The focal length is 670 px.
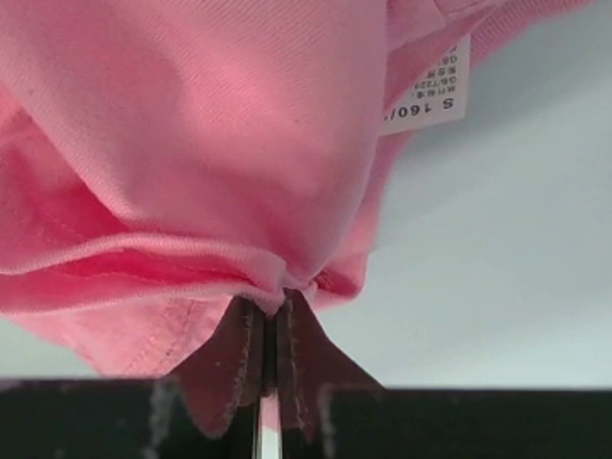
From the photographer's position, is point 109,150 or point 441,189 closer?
point 109,150

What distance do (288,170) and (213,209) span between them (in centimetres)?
1.6

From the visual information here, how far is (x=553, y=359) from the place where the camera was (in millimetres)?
211

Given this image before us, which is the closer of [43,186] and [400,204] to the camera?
[43,186]

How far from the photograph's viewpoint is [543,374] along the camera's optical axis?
0.218m

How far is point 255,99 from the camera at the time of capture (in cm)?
11.2

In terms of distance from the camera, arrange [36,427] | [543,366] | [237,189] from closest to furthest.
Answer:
[36,427]
[237,189]
[543,366]

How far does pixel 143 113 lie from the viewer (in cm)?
11.7

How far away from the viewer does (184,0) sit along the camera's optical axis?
0.102 m

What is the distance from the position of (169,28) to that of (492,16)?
0.056 m

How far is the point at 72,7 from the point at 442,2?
6.2 cm

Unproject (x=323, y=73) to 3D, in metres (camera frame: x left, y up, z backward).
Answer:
(-0.003, 0.025, -0.106)

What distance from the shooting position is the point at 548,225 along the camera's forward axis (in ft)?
0.551

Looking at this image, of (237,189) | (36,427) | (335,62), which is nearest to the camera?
(36,427)

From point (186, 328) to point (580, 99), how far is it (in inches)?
4.01

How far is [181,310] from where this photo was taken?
15.7 cm

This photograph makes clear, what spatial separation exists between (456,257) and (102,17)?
112 millimetres

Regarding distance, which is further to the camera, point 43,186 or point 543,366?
point 543,366

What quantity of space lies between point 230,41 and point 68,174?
48 millimetres

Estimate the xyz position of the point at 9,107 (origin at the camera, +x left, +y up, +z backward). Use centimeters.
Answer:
(6.0, 2.5, -13.1)

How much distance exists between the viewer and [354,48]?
10.5 centimetres

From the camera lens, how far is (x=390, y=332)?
20.9 cm

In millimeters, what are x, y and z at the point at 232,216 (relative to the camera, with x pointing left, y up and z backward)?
(14, 3, -127)
